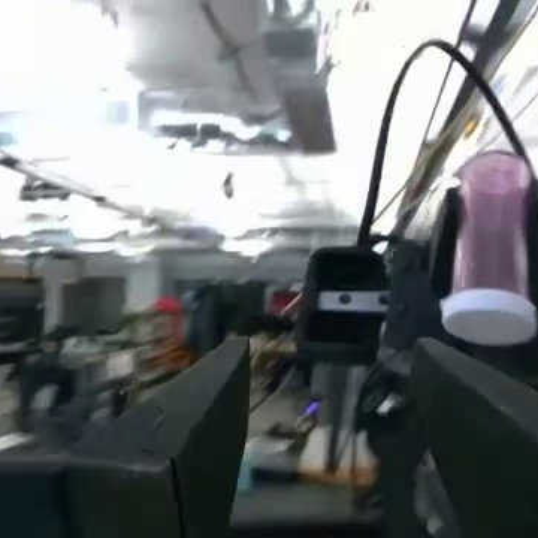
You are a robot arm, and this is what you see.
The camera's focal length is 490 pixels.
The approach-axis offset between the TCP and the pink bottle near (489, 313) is 2.7 cm.
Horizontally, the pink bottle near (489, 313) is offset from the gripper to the right.
